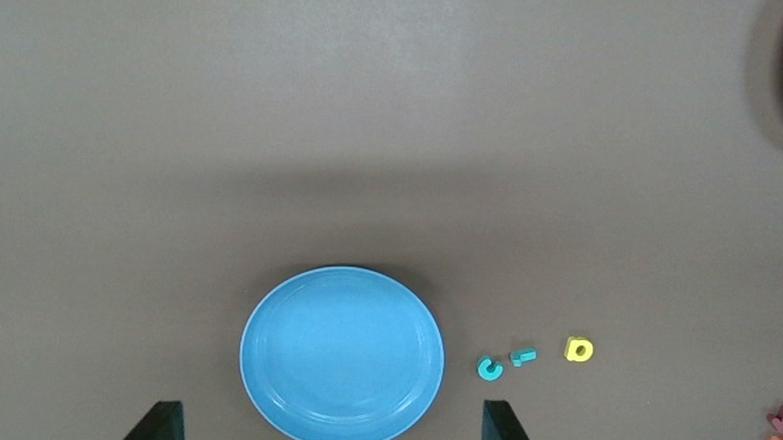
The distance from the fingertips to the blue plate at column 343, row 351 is 14.0 inches.
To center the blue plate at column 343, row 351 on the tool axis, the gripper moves 0.5 inches left and 4.0 inches down.
